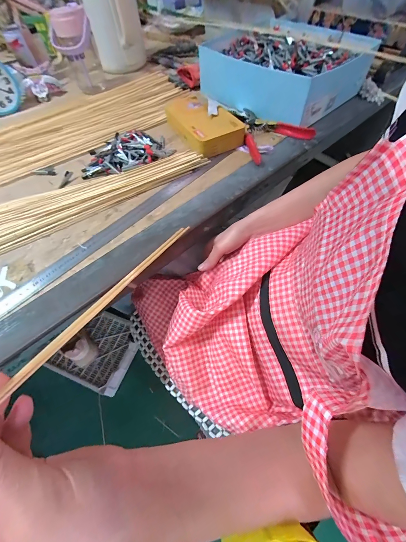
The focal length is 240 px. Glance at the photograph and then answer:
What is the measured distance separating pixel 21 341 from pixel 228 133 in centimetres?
47.8

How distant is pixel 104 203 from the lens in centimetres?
41.2

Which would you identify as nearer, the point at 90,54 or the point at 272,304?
the point at 272,304

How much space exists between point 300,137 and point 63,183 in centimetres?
48.6

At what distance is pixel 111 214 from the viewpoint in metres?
0.408

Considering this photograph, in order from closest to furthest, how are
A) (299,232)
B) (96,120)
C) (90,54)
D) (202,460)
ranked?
(202,460), (299,232), (96,120), (90,54)

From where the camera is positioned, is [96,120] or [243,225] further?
[96,120]

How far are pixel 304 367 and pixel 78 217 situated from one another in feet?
1.378

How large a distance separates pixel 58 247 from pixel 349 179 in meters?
0.403

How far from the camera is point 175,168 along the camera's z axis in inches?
17.34

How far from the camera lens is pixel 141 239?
37.2 cm

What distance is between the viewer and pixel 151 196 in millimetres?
432

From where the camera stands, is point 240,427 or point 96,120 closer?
point 240,427

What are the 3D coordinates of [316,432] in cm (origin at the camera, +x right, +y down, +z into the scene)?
(8.8, 12.5, 18.3)

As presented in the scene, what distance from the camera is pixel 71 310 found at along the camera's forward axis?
1.020 feet

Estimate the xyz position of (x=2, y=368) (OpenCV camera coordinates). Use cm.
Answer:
(-24.3, 11.9, 28.6)

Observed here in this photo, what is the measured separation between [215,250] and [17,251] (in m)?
0.315

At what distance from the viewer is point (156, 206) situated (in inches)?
16.27

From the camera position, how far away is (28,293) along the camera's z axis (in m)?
0.330

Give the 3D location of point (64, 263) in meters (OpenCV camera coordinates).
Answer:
(-0.209, -0.012, 0.354)

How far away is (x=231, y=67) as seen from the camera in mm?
534

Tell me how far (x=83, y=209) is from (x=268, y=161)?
356 millimetres

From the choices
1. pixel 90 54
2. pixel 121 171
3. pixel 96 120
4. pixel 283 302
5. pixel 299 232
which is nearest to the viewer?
pixel 283 302
